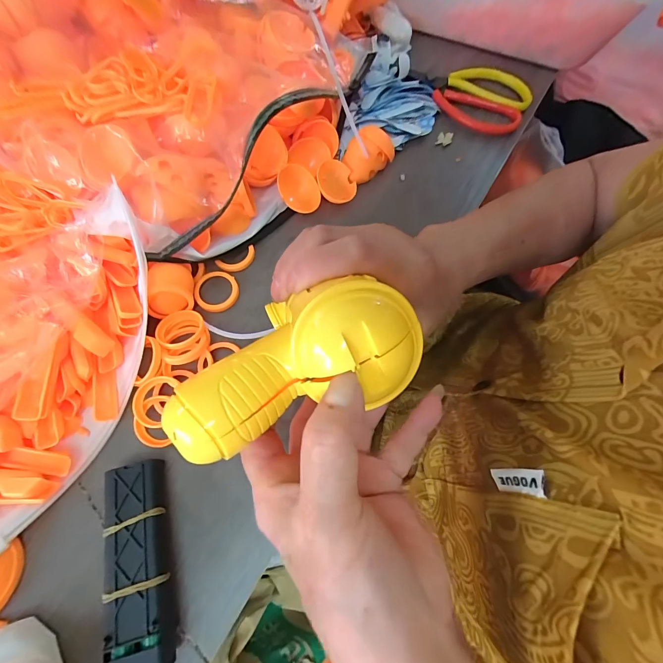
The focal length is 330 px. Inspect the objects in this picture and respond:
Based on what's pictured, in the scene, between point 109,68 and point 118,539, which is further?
point 109,68

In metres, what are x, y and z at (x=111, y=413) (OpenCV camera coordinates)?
(-0.152, 0.057, 0.228)

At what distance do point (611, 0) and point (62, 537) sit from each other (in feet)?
2.018

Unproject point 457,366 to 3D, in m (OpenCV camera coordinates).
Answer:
(0.106, 0.030, 0.279)

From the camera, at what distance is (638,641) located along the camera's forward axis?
0.316 feet

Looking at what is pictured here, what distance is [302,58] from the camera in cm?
26.9

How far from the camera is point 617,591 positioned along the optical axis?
4.12 inches

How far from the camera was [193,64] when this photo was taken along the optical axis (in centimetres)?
25.7

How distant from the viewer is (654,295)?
0.534 ft

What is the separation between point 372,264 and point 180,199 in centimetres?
16.1

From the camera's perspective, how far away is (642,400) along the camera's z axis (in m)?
0.137

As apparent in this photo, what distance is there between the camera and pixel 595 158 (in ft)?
0.896

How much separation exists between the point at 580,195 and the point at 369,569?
29.0cm

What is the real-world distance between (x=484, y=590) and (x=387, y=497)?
7.0cm

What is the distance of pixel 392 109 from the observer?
33.5cm

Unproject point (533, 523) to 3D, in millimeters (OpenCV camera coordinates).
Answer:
(85, 80, 138)

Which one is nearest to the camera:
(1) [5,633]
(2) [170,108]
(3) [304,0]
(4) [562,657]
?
(4) [562,657]

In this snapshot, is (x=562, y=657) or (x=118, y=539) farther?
(x=118, y=539)

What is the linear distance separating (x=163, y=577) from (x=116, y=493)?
56mm

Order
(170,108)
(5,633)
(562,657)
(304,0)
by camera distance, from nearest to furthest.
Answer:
(562,657), (5,633), (170,108), (304,0)

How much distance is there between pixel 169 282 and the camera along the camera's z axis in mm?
237

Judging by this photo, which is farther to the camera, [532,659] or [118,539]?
[118,539]

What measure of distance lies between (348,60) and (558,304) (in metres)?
0.276
